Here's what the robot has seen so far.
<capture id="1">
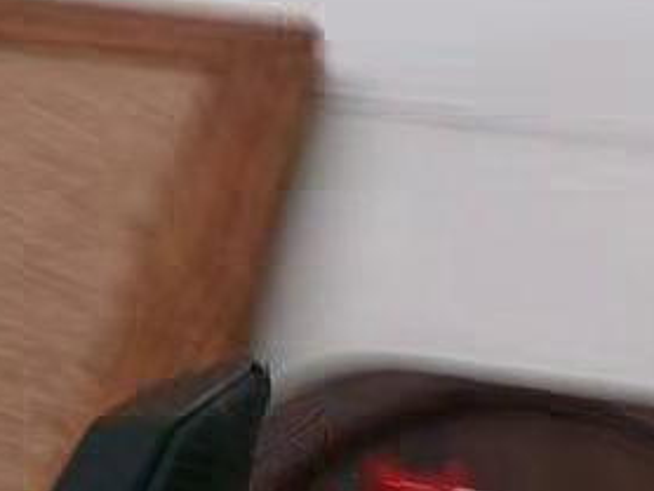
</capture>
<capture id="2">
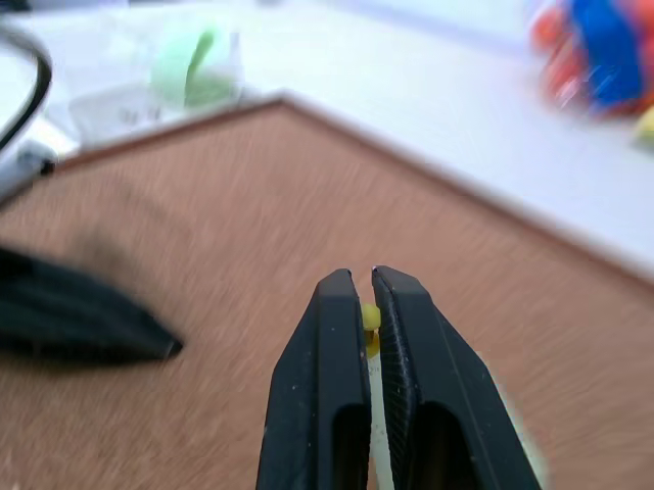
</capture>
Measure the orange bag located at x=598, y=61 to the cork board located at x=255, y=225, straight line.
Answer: 0.369 meters
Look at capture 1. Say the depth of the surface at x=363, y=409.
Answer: 0.147 meters
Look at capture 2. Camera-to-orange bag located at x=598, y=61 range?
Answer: 0.373 meters
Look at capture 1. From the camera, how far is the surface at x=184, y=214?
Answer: 0.170 meters
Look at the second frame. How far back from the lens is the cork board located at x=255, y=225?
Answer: 0.215 meters
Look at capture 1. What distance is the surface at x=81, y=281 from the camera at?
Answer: 0.160 meters
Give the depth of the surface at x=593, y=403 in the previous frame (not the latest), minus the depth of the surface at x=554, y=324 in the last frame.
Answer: -0.028 meters
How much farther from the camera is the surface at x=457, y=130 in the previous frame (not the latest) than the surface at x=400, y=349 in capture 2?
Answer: 0.143 meters
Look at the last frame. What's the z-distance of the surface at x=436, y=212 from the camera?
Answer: 0.237 meters
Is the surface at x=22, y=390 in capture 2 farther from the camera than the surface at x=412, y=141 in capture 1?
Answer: No
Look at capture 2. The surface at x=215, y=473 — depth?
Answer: 0.122 meters
